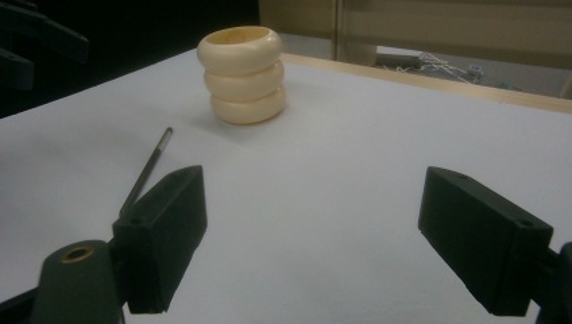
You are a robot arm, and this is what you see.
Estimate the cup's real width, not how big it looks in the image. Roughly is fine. 10 centimeters
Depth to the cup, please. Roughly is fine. 32 centimeters
